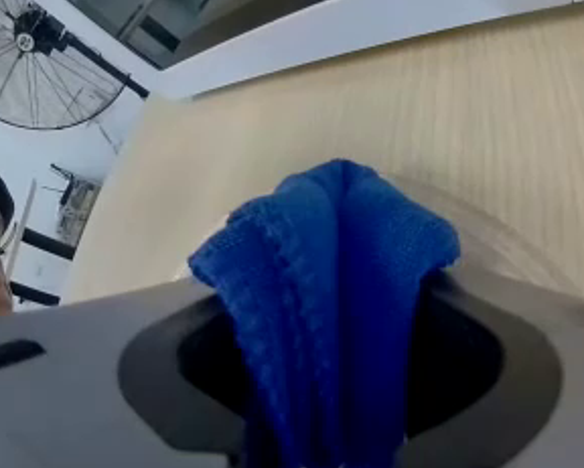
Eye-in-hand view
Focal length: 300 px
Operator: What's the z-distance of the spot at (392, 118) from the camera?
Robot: About 5.7 in.
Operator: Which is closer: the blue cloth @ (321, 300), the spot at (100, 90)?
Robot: The blue cloth @ (321, 300).
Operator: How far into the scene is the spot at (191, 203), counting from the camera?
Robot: About 9.6 in.
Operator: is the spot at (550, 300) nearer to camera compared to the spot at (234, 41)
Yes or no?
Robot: Yes.
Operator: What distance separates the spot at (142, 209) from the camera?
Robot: About 11.9 in.
